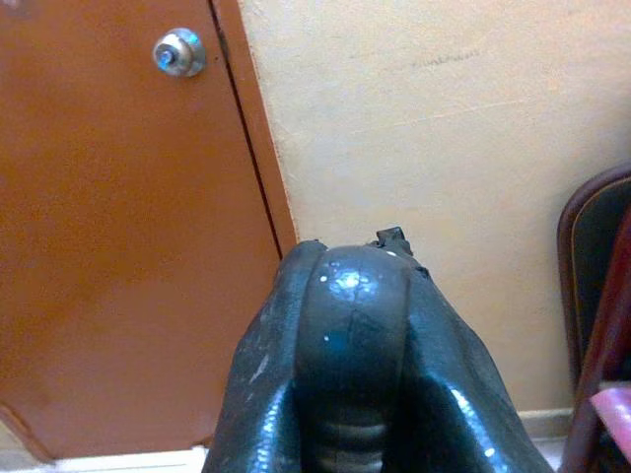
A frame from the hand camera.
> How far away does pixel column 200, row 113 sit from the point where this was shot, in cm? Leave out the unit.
59
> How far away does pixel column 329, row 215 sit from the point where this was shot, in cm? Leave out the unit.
67
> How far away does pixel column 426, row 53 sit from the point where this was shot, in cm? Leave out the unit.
53
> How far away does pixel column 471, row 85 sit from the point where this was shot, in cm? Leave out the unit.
55
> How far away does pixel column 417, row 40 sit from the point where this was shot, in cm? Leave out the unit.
52
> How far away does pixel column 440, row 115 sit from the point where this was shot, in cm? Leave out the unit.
57
